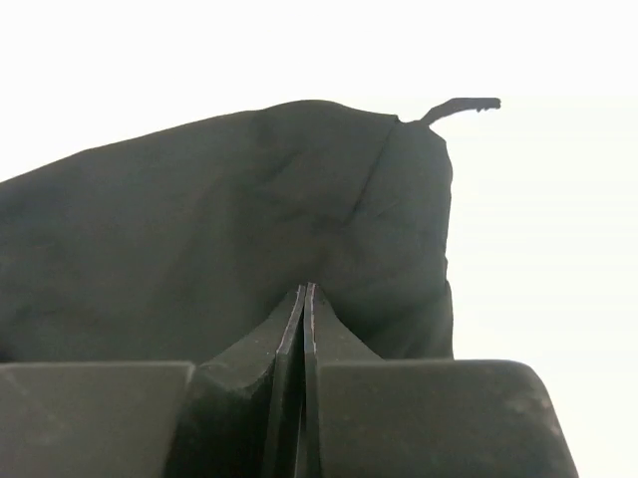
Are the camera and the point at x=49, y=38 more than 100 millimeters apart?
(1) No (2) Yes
2
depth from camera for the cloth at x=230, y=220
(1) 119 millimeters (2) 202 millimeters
2
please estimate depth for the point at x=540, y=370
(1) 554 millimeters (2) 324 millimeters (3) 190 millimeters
3
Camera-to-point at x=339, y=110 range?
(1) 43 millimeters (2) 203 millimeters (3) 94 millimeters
2
